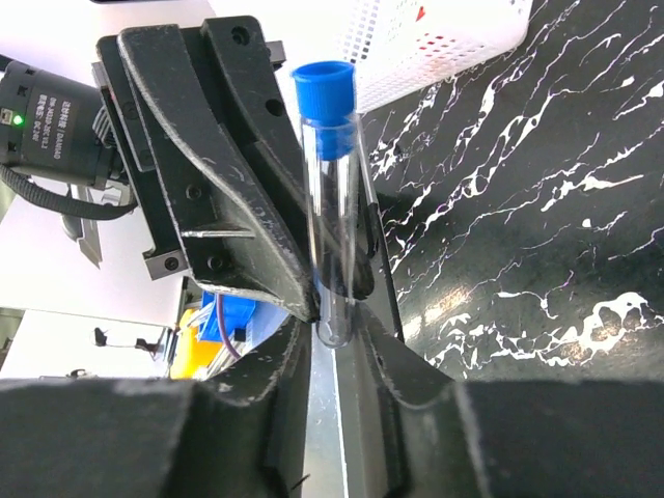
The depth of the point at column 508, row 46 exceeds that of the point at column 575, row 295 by 8.2 cm.
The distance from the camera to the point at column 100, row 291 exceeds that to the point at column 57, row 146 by 191.3 cm.
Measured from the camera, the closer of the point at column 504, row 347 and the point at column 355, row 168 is the point at column 355, row 168.
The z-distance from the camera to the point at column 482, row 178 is 34.5 cm.
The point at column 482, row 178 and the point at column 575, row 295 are 13.1 cm apart.
